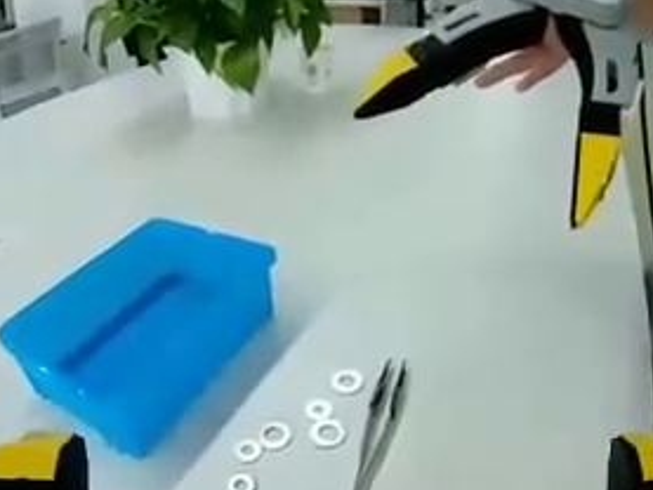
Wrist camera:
Operator: Camera distance of point (67,462) in mm? Leave out the unit.
Robot: 89
Operator: Depth to point (281,441), please. Give it in mm. Leave out the unit.
Robot: 263
Operator: Distance, point (314,137) to point (557,151) in mm? Leave out the unit.
Robot: 339
